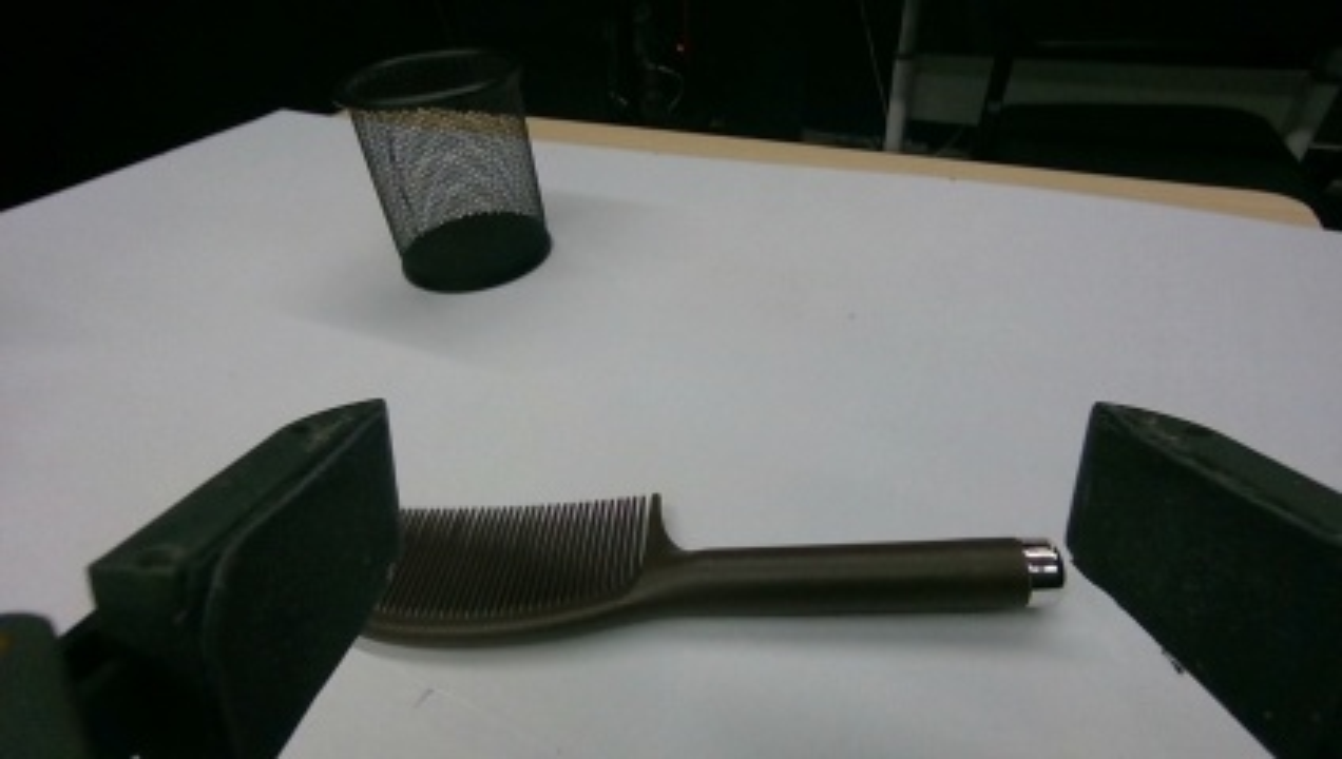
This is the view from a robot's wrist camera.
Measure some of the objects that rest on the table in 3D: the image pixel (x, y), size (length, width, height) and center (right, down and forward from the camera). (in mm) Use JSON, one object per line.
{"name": "dark brown comb", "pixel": [463, 577], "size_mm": [192, 49, 22], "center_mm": [7, 50, 205]}

